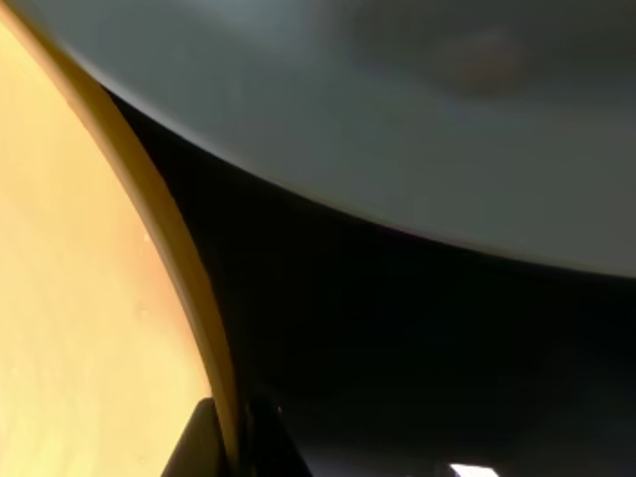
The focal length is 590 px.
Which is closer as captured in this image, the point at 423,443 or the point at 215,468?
the point at 215,468

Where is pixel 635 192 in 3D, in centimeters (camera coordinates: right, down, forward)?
(3.7, -0.6, 7.7)

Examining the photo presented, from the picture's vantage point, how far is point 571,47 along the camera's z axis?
0.237 feet

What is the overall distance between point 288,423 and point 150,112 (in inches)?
2.12

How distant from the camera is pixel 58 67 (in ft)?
0.278

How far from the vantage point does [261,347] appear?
0.301ft

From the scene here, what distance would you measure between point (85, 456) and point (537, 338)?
8.3cm

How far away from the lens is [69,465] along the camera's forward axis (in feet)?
0.364

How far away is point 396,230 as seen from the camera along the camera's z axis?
0.083 m

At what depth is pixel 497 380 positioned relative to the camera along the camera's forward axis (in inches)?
3.44

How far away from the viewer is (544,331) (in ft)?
0.275

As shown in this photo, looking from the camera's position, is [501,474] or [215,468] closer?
[215,468]

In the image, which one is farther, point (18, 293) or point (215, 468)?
point (18, 293)

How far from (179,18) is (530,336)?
0.211ft

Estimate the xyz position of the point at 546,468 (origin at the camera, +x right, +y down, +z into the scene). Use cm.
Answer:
(3.2, 3.3, 9.1)

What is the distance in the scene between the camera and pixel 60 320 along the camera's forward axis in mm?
101

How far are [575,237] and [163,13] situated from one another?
0.202 ft

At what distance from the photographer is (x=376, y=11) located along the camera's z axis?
0.075m

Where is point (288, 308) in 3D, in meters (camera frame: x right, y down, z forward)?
(-0.005, 0.010, 0.089)

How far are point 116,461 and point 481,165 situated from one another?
0.083 m

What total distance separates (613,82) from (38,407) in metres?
0.109
